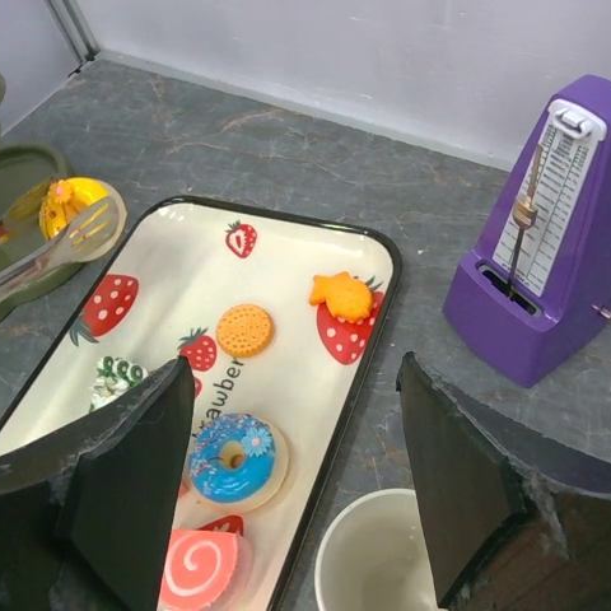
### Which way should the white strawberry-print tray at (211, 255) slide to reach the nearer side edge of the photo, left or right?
Left

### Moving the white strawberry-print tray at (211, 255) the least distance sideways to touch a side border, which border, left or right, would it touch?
Left

